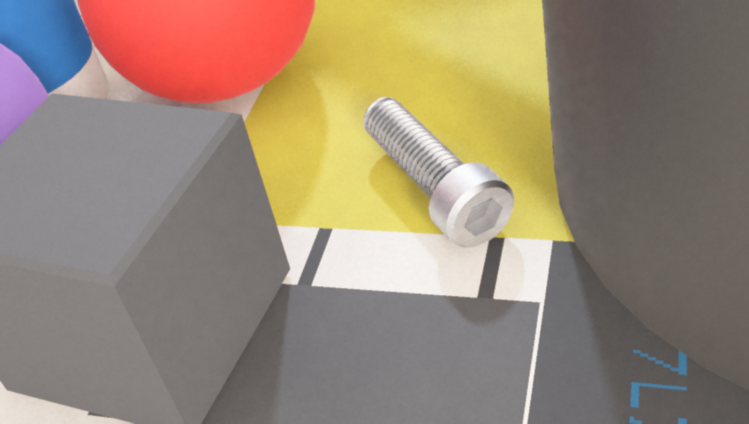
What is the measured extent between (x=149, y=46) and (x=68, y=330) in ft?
0.32

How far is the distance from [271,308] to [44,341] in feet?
0.17

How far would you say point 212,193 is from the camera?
18.4 centimetres

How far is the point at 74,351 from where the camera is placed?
0.18 metres

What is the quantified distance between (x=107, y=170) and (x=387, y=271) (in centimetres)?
7.0

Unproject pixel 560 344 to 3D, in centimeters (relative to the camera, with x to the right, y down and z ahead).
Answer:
(3.9, 2.8, 19.4)

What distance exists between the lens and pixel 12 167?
18.8 cm

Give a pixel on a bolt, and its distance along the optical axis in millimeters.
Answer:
(442, 176), 218 millimeters

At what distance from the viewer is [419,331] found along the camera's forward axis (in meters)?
0.20

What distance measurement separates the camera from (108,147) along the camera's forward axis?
18.7 cm

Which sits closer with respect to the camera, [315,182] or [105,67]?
[315,182]

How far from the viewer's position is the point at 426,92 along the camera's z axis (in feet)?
0.88

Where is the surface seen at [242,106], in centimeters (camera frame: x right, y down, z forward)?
(-4.0, -3.2, 27.9)

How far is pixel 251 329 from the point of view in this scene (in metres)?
0.21

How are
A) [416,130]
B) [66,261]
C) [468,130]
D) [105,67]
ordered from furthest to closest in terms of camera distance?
1. [105,67]
2. [468,130]
3. [416,130]
4. [66,261]

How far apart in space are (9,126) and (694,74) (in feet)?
0.49

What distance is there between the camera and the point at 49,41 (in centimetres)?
26.7

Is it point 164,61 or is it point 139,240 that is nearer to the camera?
point 139,240
